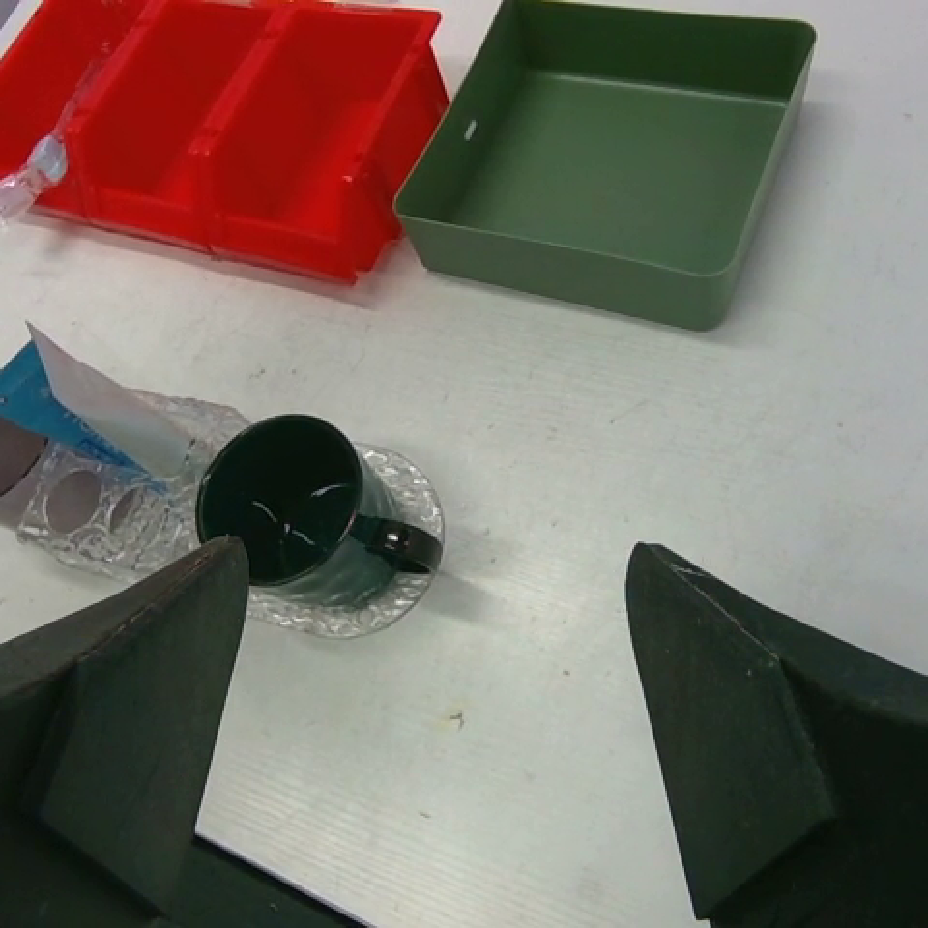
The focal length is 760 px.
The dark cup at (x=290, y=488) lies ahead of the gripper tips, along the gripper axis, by 0.185 metres.
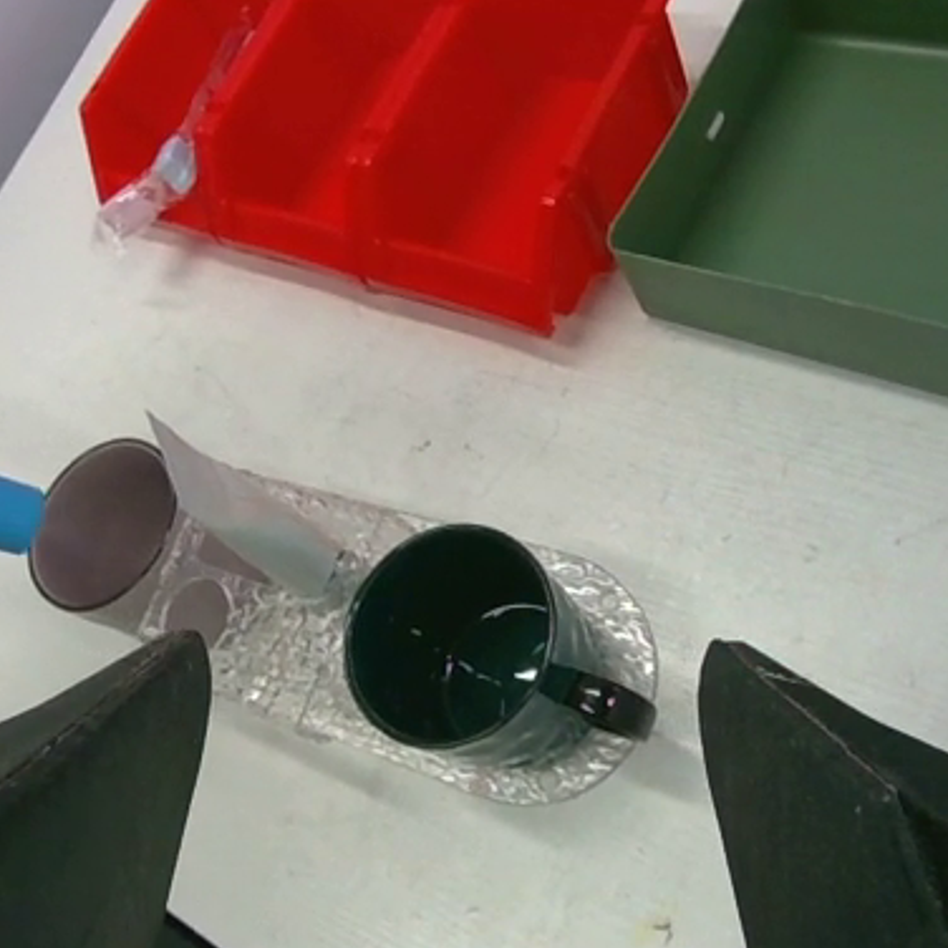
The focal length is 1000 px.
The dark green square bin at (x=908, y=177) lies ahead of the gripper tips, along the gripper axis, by 0.345 metres.
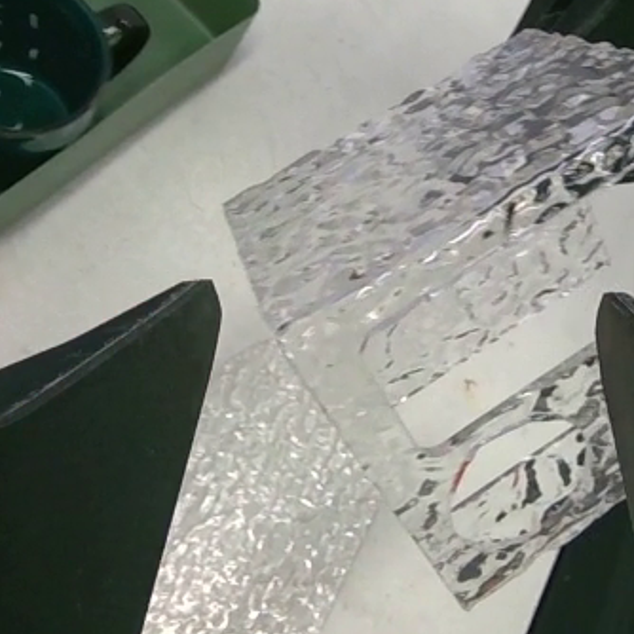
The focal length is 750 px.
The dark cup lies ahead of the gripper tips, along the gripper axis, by 0.222 metres.
